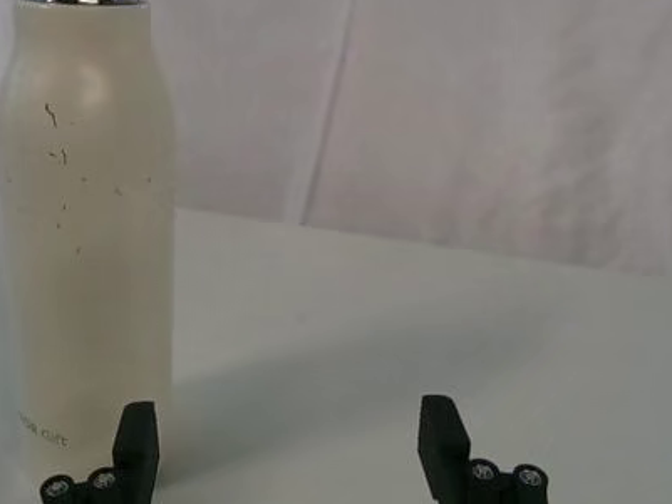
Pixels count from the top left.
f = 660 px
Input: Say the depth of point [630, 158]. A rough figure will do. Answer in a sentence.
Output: The z-distance from the camera to point [630, 158] is 57 centimeters.
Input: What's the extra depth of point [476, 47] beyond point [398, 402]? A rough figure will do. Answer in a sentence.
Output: Along the optical axis, point [476, 47] is offset behind point [398, 402] by 18 centimeters.
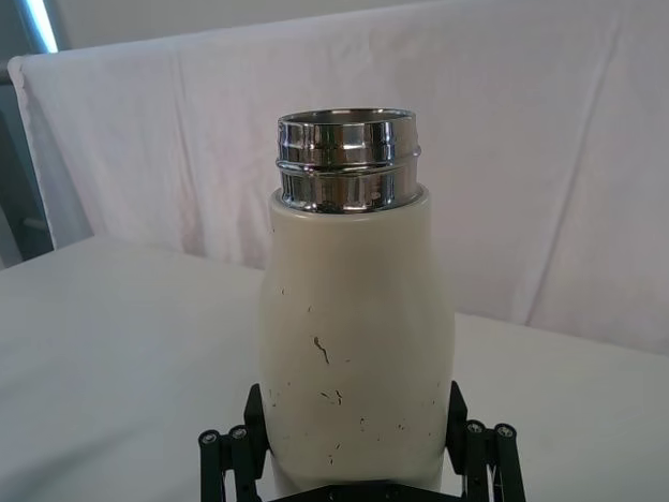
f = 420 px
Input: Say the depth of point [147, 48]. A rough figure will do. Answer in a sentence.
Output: The z-distance from the camera to point [147, 48] is 63 centimeters.
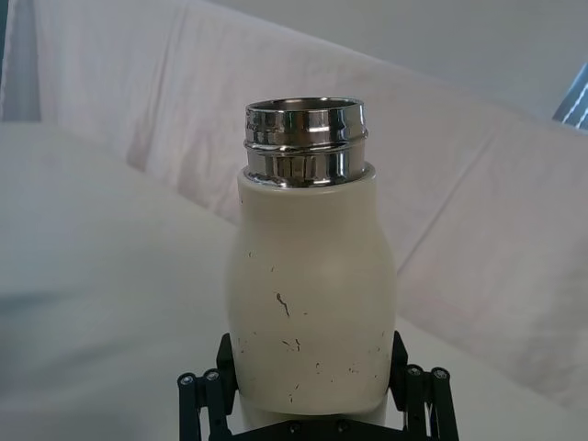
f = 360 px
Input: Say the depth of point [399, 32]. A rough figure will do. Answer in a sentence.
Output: The z-distance from the camera to point [399, 32] is 66 centimeters.
